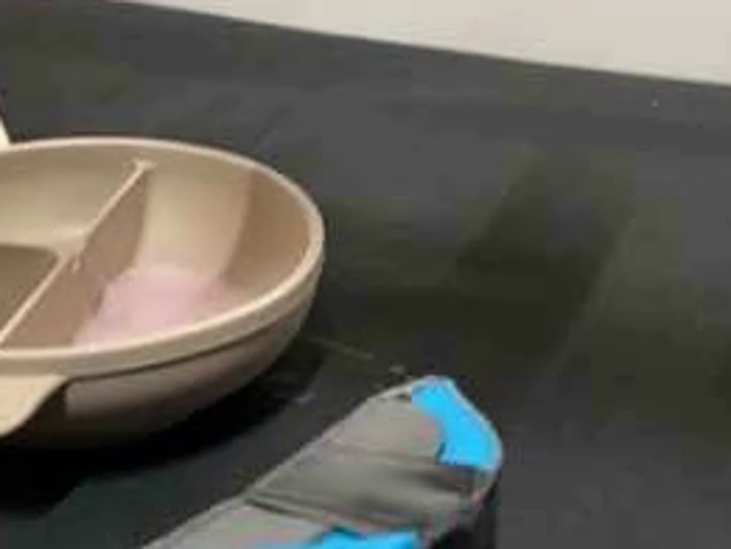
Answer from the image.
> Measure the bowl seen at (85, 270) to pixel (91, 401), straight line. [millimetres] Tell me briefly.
Taking depth into account, the bowl seen at (85, 270) and pixel (91, 401) are 89 millimeters apart.
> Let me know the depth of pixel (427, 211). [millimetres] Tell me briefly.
The distance between the lens and pixel (427, 211) is 530 millimeters.
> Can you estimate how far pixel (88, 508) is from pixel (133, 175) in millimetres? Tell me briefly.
Pixel (133, 175) and pixel (88, 508) sit about 158 millimeters from each other.
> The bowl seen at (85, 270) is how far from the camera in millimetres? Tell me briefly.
The bowl seen at (85, 270) sits 428 millimeters from the camera.
